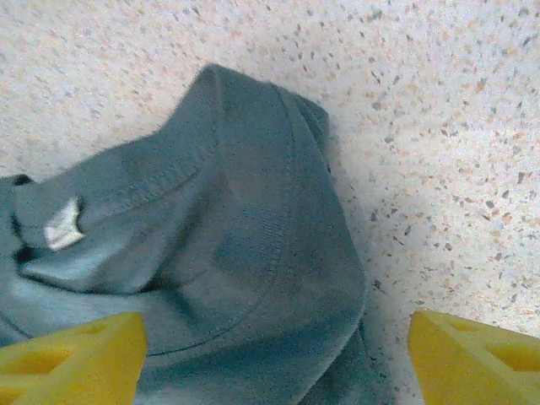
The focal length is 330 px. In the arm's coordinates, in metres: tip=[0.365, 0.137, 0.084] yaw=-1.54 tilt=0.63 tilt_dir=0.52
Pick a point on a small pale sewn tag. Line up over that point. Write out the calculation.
Small pale sewn tag: pixel (62, 232)
Spot straight below the gripper: (311, 300)
Offset right in the picture: about -0.116 m
Offset up in the picture: about 0.029 m
Picture right, in the arm's axes = (cos(yaw), sin(yaw)) = (cos(-1.54), sin(-1.54)) = (0.031, -1.000)
Picture up, in the arm's axes = (-sin(yaw), cos(yaw)) = (1.000, 0.031)
Move = offset right * picture right + offset up * picture up = -0.116 * (0.031, -1.000) + 0.029 * (1.000, 0.031) = (0.025, 0.117) m
Target = tip + move = (0.365, 0.137) + (0.025, 0.117) = (0.390, 0.254) m
Length of the move = sqrt(0.025^2 + 0.117^2) = 0.120 m
Lined up before the move (within 0.02 m)? 0.120 >= 0.02, so no
